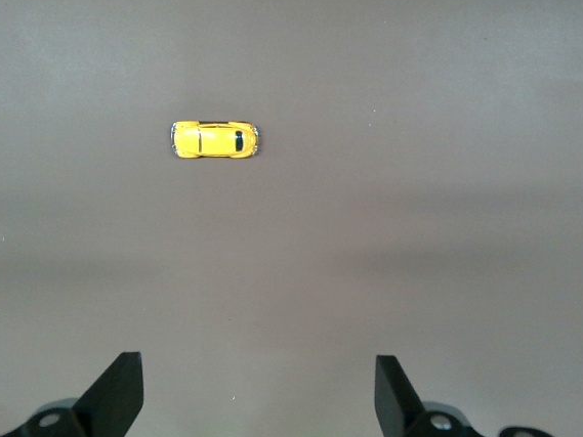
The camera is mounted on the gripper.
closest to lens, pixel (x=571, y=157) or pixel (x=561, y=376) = pixel (x=571, y=157)
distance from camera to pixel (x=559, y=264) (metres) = 0.585
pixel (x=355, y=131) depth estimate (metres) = 0.533
